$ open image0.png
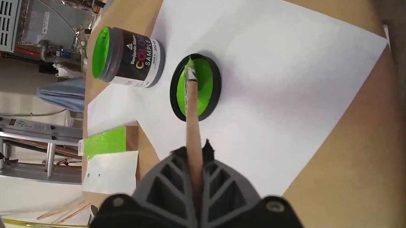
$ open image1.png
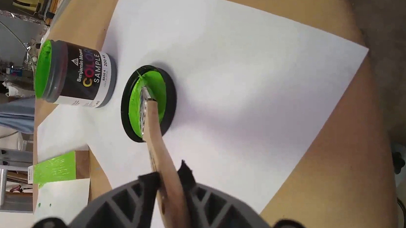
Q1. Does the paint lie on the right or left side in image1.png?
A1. left

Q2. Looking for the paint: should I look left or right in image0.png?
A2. left

